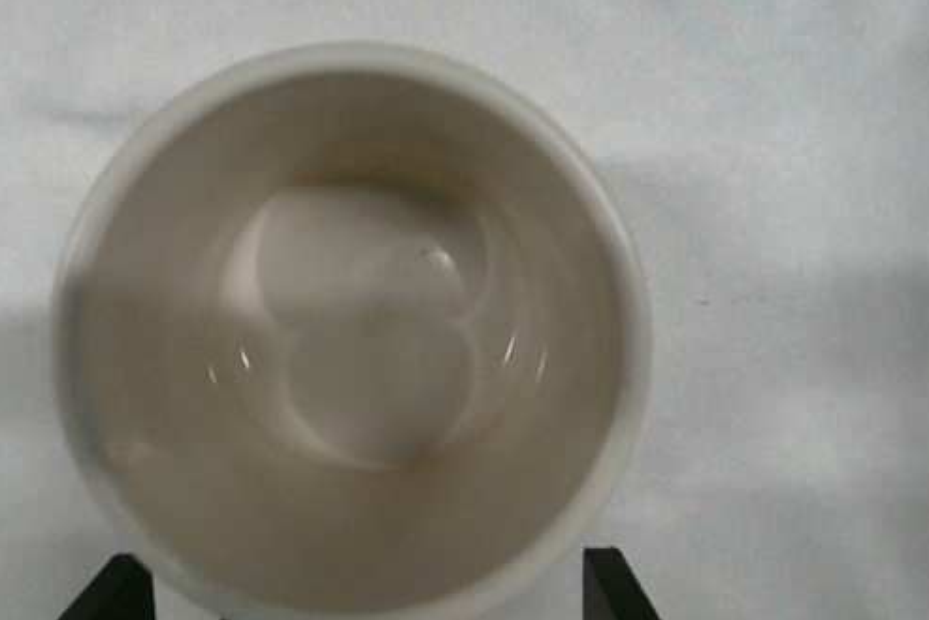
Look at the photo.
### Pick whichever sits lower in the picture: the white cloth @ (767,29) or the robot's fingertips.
the robot's fingertips

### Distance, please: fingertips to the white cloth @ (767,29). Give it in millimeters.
170 millimeters

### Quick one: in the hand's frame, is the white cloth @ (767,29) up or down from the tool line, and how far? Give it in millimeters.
up 127 millimeters

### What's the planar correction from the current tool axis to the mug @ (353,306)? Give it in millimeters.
left 6 millimeters; up 53 millimeters

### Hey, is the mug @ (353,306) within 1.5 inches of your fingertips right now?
no

